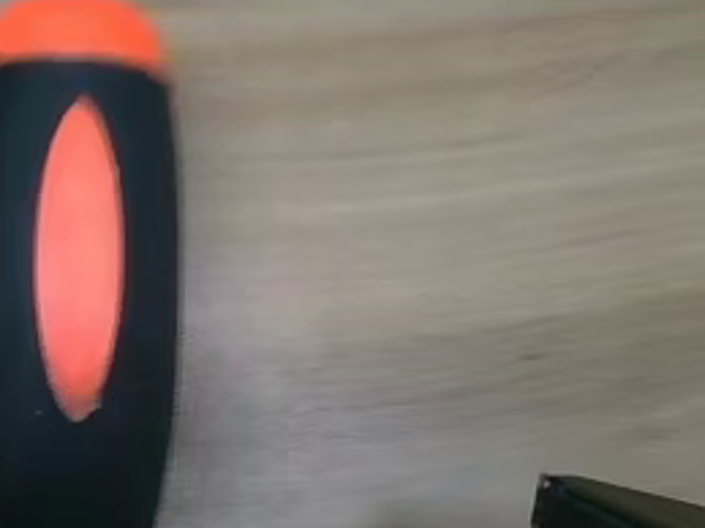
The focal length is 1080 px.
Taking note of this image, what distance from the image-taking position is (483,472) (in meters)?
0.14

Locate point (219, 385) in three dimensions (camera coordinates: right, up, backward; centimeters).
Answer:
(-1.6, -1.5, -13.1)

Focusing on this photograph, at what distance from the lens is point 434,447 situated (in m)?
0.14

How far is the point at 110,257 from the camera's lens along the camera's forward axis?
0.12 meters

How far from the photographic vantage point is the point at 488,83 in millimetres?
149

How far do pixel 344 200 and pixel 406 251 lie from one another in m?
0.01

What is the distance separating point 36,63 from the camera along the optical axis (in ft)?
0.39

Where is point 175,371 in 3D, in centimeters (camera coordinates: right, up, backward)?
(-2.0, -1.2, -12.3)

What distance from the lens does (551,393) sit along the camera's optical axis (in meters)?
0.14

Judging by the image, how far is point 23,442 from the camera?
0.361 feet

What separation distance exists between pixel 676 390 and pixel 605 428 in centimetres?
1.1

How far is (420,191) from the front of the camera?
143 mm

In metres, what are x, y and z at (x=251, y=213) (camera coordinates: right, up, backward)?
(-0.013, 0.006, -0.137)

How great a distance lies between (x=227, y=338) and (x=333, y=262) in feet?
0.06

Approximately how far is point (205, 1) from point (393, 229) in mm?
39

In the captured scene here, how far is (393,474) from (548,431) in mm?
21

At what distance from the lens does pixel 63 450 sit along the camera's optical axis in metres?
0.11
